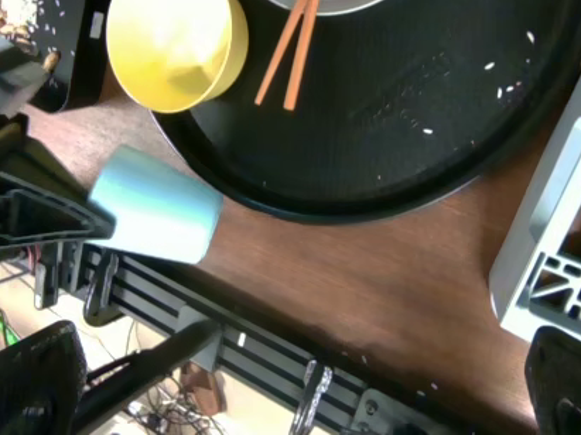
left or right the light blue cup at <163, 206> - Left.
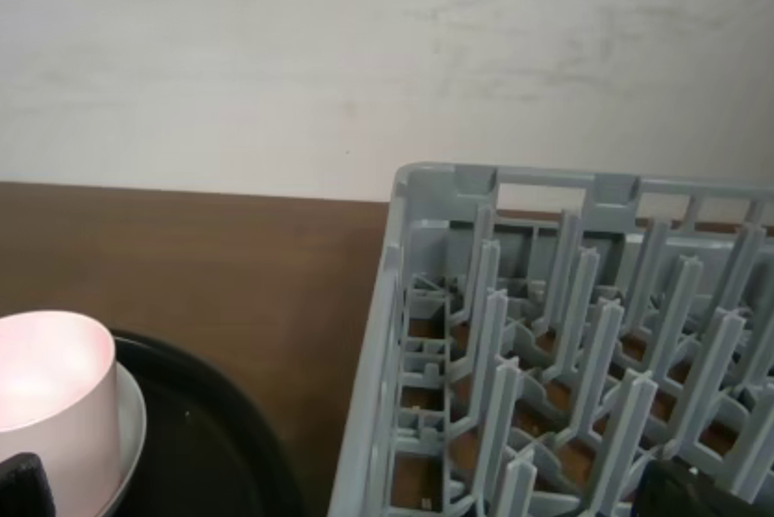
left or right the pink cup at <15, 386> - Left.
